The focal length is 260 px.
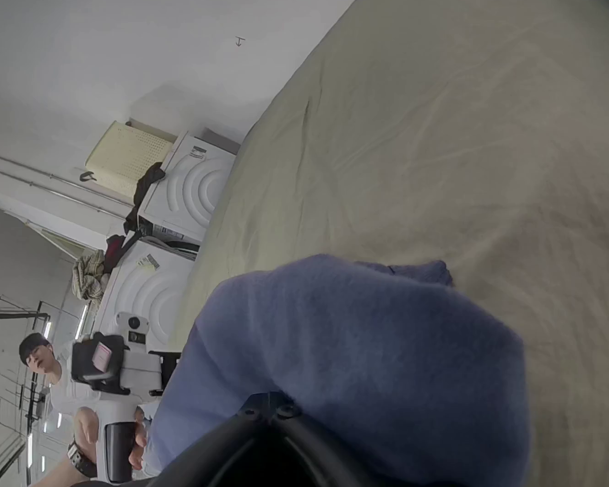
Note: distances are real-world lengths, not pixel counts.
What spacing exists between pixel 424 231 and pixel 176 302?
113.3 centimetres

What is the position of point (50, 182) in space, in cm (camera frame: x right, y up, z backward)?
(-205.0, 63.0, -142.8)

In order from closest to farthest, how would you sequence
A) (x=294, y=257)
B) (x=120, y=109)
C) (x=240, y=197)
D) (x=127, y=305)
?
1. (x=294, y=257)
2. (x=240, y=197)
3. (x=127, y=305)
4. (x=120, y=109)

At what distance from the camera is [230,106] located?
1225mm

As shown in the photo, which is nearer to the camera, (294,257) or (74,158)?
(294,257)

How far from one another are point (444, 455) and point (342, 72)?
0.375m

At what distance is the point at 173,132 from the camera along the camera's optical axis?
1.451 metres

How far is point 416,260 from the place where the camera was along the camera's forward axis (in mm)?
102

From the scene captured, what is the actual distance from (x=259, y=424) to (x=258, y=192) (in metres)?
0.371

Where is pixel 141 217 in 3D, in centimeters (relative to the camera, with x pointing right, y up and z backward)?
(-73.9, 14.7, -104.1)

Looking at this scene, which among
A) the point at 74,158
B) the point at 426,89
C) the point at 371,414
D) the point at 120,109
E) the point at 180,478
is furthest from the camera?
the point at 74,158

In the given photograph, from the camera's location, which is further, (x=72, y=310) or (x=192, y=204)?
(x=72, y=310)

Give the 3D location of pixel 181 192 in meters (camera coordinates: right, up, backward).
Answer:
(-0.588, 0.265, -1.165)

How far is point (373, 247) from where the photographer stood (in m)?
0.129

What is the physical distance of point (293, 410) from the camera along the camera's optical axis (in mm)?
83

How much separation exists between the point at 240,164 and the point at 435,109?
0.835 meters

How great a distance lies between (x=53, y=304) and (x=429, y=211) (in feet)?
27.638

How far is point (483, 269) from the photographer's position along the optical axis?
0.248 ft

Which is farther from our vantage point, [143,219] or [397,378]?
[143,219]

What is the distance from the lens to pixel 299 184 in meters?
0.258

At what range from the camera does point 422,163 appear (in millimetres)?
121

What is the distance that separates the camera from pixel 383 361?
0.080 meters

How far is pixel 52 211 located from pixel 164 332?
63.15 inches
